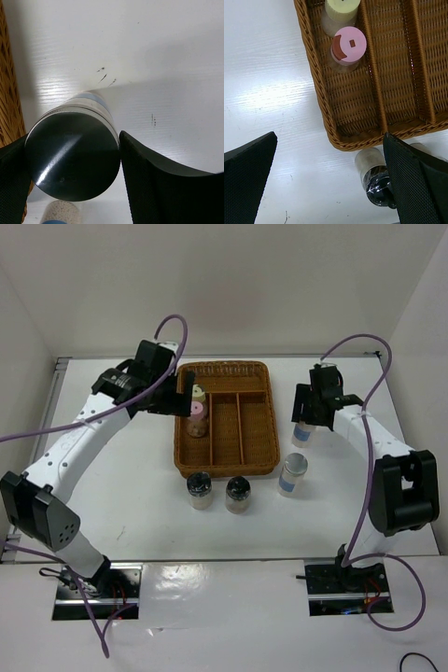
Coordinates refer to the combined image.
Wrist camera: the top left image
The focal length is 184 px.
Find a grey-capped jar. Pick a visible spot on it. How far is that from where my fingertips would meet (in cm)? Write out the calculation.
Where the fingertips would meet: at (78, 134), depth: about 14.9 cm
Grey-capped jar: at (72, 158), depth: about 10.5 cm
Ahead = object depth - fingertip depth = 10.5 - 14.9 = -4.4 cm
Right of the fingertips: about -0.2 cm
Down from the fingertips: about 0.8 cm
Distance = sqrt(ahead^2 + right^2 + down^2) = sqrt((-4.4)^2 + (-0.2)^2 + 0.8^2) = 4.5 cm
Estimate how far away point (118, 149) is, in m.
0.105
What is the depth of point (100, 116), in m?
0.106
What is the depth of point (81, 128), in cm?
10.2
